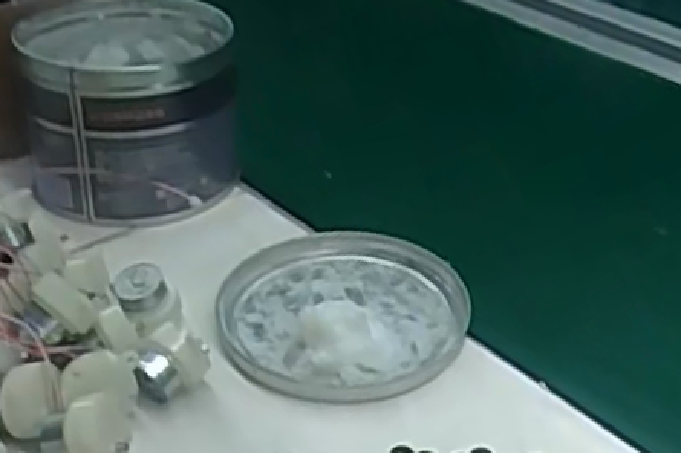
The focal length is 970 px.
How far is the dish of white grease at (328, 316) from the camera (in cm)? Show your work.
Endpoints: (215, 313), (471, 313)
True span ≈ 13.8 cm
Apparent span = 471 − 215 = 256 px
Distance = focal length × true span / apparent span = 970 × 13.8 / 256 = 52.3 cm
